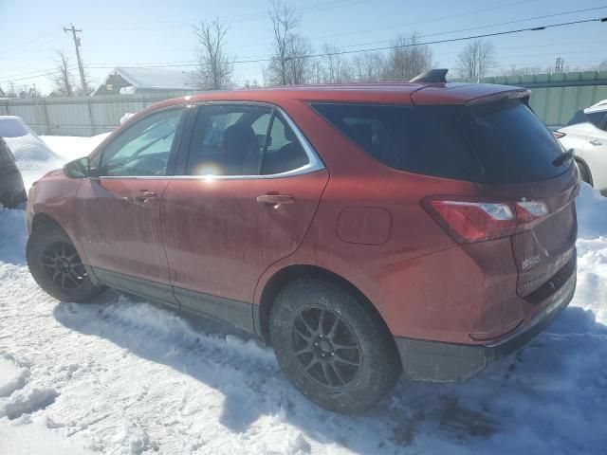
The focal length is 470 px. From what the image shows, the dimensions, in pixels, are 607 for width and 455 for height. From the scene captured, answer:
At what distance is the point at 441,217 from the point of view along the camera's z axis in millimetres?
2113

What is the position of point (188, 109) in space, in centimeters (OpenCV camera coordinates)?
(-81, -84, 331)

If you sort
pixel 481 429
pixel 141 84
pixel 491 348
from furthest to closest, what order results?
pixel 141 84, pixel 481 429, pixel 491 348

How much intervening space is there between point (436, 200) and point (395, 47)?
34.1 meters

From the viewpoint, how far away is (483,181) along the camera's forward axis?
212cm

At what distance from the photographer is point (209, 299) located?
3.14 m

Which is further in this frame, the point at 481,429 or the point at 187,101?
the point at 187,101

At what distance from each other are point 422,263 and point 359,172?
554 millimetres

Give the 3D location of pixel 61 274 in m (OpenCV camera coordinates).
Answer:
(-2.22, 0.43, 4.29)

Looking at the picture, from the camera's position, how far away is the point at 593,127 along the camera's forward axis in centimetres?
681

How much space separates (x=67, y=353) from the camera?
3.45 metres

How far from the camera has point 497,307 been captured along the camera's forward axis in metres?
2.12

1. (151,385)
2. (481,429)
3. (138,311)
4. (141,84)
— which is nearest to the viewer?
(481,429)

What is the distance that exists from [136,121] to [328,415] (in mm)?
2590

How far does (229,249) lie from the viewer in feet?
9.46

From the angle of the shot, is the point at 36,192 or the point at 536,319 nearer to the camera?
the point at 536,319

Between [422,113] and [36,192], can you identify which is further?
[36,192]

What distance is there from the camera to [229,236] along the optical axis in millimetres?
2861

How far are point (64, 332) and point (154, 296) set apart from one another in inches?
35.4

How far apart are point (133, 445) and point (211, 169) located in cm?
167

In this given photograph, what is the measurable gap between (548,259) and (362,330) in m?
1.00

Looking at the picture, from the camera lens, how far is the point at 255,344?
341cm

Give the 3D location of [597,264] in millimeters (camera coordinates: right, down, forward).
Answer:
(2643, 336, 4199)
